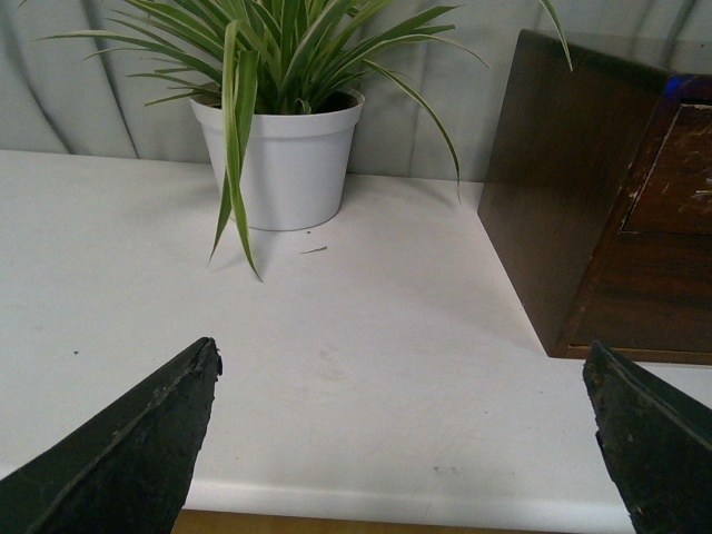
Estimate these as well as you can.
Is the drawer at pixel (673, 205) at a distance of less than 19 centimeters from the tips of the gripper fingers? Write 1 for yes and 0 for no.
0
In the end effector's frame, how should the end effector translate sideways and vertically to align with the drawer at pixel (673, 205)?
right: 18.9 centimeters / down: 3.4 centimeters
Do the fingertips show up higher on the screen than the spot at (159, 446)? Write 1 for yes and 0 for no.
1
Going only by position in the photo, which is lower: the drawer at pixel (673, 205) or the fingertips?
the fingertips
